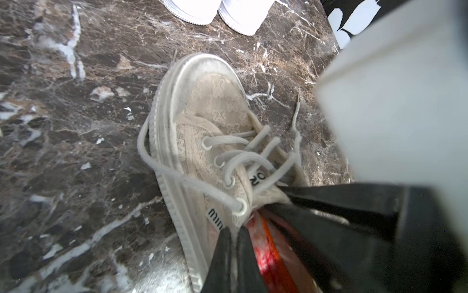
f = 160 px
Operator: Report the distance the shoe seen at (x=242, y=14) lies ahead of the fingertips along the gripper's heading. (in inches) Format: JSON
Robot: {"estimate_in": 9}
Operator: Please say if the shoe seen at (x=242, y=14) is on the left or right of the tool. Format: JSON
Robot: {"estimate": "right"}
